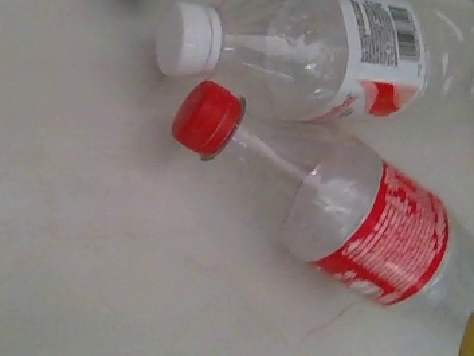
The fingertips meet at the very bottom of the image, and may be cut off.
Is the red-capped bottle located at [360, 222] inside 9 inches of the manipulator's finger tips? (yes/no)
yes
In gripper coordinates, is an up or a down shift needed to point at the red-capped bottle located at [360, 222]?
down
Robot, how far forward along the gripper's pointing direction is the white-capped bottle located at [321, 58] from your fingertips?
15.3 centimetres
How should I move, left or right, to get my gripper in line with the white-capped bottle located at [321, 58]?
right
